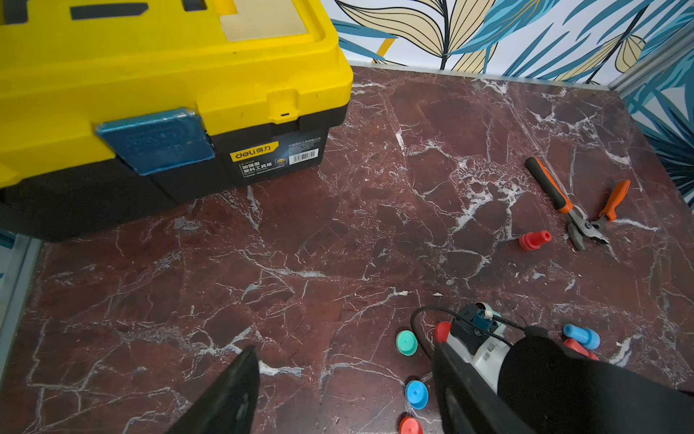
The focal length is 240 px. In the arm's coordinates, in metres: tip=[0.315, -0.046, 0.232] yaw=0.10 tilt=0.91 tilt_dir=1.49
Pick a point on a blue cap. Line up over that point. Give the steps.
Blue cap: pixel (415, 389)
Spot straight below the gripper: (305, 340)
Error right in the image ≈ 0.135 m
Error up in the image ≈ -0.051 m
Image right, in the arm's axes = (cos(yaw), sin(yaw)) = (cos(0.10), sin(0.10)) = (0.995, 0.100)
Image up, in the arm's axes = (-sin(yaw), cos(yaw)) = (-0.100, 0.995)
Move = error right · image right + error up · image up = 0.135 · (0.995, 0.100) + (-0.051) · (-0.100, 0.995) = (0.139, -0.037) m
Target = tip + move = (0.315, -0.046) + (0.139, -0.037) = (0.454, -0.083) m
Distance to move = √(0.139² + (-0.037)²) = 0.144 m
Lined up already (within 0.02 m)? 0.144 ≥ 0.02, so no
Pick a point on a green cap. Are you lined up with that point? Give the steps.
Green cap: pixel (406, 341)
Spot straight below the gripper: (305, 340)
Error right in the image ≈ 0.127 m
Error up in the image ≈ -0.002 m
Image right, in the arm's axes = (cos(yaw), sin(yaw)) = (cos(0.10), sin(0.10)) = (0.995, 0.100)
Image up, in the arm's axes = (-sin(yaw), cos(yaw)) = (-0.100, 0.995)
Move = error right · image right + error up · image up = 0.127 · (0.995, 0.100) + (-0.002) · (-0.100, 0.995) = (0.127, 0.011) m
Target = tip + move = (0.315, -0.046) + (0.127, 0.011) = (0.442, -0.035) m
Distance to move = √(0.127² + 0.011²) = 0.127 m
Lined up (within 0.02 m)? 0.127 ≥ 0.02, so no
